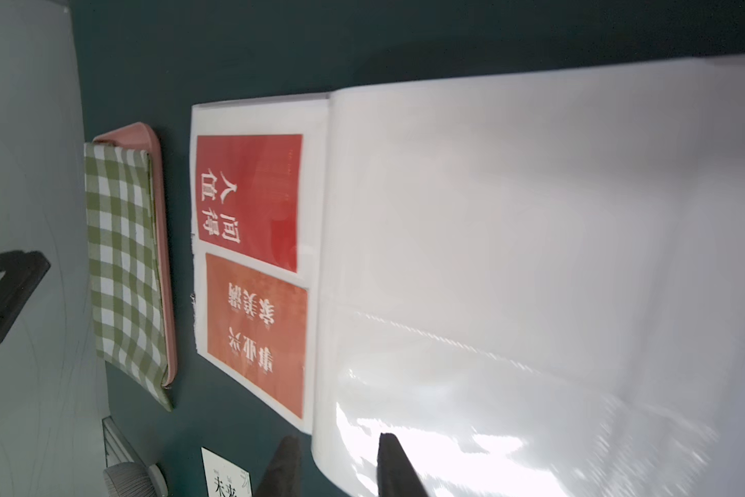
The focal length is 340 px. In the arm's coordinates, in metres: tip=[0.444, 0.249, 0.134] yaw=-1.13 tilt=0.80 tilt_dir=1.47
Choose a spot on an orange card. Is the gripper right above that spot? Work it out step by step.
Orange card: pixel (255, 331)
Spot straight below the gripper: (464, 357)
Error right in the image ≈ -0.186 m
Error up in the image ≈ -0.025 m, after correcting for the viewing angle (in raw pixels, the point is above the landing spot)
Image right, in the arm's axes = (cos(yaw), sin(yaw)) = (cos(-1.13), sin(-1.13)) = (0.427, -0.904)
Image up, in the arm's axes = (-sin(yaw), cos(yaw)) = (0.904, 0.427)
Move = error right * image right + error up * image up = -0.186 * (0.427, -0.904) + (-0.025) * (0.904, 0.427) = (-0.102, 0.157) m
Goal = tip + move = (0.444, 0.249) + (-0.102, 0.157) = (0.342, 0.406) m
Length of the move = sqrt((-0.102)^2 + 0.157^2) = 0.187 m
Lined up (within 0.02 m)? 0.187 >= 0.02, so no
